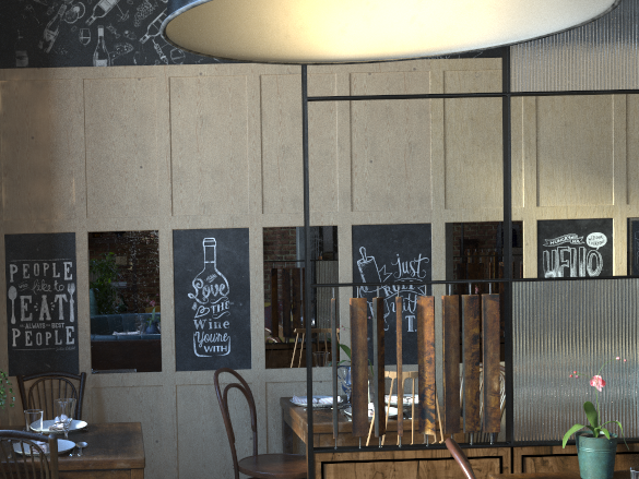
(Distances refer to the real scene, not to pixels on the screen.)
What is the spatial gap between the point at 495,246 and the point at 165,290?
5.92 feet

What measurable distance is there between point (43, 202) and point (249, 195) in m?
1.11

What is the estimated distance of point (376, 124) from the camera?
5.34m

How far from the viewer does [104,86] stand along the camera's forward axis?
5043mm

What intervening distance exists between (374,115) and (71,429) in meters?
2.34

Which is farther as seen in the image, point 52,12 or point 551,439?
point 52,12

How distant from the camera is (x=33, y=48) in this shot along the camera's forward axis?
4981mm

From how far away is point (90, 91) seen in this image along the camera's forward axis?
16.5ft

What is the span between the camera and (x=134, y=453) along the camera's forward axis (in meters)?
3.84

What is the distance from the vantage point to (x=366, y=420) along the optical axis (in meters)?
3.53

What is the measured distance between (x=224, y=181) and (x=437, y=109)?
1.21 meters

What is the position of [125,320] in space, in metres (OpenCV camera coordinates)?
(-1.03, 0.43, 5.07)

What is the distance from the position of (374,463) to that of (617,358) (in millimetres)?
913

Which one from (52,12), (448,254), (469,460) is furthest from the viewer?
(448,254)

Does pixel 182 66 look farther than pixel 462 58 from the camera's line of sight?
No

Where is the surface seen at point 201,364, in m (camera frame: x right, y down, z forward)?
(-0.63, 0.68, 5.16)

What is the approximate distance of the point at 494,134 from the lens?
5.48 meters

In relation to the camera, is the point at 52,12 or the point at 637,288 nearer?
the point at 637,288

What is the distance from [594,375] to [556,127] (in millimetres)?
2152

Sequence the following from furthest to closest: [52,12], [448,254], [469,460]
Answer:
[448,254] → [52,12] → [469,460]

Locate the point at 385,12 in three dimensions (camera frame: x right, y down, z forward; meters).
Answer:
(0.09, -0.33, 1.45)

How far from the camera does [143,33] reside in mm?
5103

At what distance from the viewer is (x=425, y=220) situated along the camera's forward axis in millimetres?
5393
